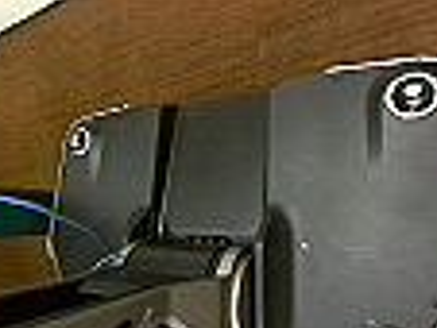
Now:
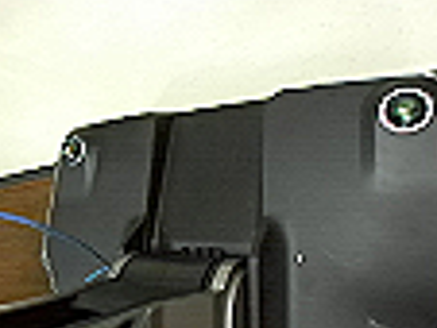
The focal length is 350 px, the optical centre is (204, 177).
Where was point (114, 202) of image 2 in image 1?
[119, 192]
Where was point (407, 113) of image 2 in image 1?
[415, 98]
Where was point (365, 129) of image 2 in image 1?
[372, 115]
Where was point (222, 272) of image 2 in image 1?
[226, 260]
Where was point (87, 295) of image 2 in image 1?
[92, 281]
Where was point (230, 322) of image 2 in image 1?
[236, 306]
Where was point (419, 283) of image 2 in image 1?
[426, 269]
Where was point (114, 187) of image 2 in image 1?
[119, 176]
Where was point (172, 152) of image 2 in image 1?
[176, 142]
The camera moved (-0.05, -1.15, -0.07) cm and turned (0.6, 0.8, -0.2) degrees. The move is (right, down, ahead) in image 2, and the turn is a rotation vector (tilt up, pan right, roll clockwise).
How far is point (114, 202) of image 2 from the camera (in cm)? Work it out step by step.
Same point in image 1: (119, 192)
Lens distortion: small
Corrected for the turn = (119, 192) rotated by (-0.6, -0.8, 0.2) degrees = (114, 195)
Parallax in y = 195 - 202 = -7 px, too small to triangulate
Depth by eye ≈ 58.9 cm
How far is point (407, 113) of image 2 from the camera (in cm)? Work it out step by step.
Same point in image 1: (415, 98)
Lens distortion: small
Corrected for the turn = (415, 98) rotated by (-0.6, -0.8, 0.2) degrees = (408, 103)
Parallax in y = 103 - 113 = -10 px
Pixels from centre = 103 - 177 = -74 px
Depth = (focal length · move down - pixels from centre · move ahead) / parallax = (350 · (-1.15) - (-74) · (-0.07)) / (-10) = (-402.5 - 5.18) / (-10) = -407.68 / (-10) = 40.8 cm
